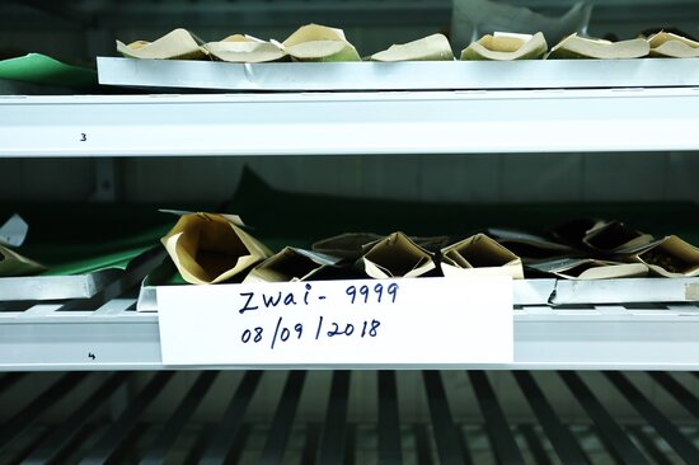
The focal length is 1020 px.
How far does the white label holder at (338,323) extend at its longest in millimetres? 208 mm
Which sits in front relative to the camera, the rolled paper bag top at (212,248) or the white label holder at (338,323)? the white label holder
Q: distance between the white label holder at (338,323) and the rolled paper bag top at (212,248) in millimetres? 142 mm
